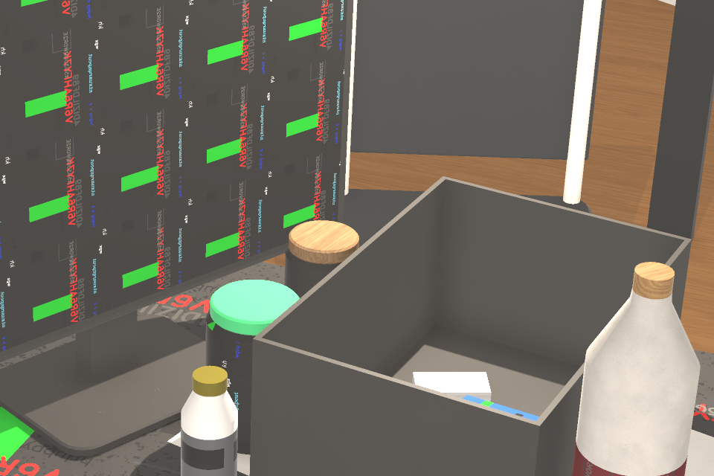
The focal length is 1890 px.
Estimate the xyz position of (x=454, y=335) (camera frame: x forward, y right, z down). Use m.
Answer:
(1.939, 0.100, 0.100)

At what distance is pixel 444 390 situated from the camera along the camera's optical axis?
1.80m

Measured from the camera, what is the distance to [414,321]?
6.235 feet

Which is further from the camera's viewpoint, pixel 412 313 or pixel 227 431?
pixel 412 313

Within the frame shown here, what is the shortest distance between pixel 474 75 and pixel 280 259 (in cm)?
97.2

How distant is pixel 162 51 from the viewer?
170.4 centimetres

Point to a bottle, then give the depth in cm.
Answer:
[638,387], 141.5 cm

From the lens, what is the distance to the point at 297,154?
1.88 meters

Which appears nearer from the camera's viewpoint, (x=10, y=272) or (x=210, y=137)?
(x=10, y=272)

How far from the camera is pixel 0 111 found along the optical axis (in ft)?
5.25

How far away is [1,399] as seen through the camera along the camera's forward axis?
5.837 feet

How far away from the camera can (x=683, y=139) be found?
387.8cm

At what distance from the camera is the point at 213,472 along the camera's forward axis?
1631mm

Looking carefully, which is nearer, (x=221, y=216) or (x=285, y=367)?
(x=285, y=367)

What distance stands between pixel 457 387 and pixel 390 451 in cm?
25.7

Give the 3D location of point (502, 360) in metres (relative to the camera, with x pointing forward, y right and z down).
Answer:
(1.898, 0.146, 0.123)

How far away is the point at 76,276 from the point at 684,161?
7.772 feet

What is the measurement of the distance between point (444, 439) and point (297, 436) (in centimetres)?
14.1
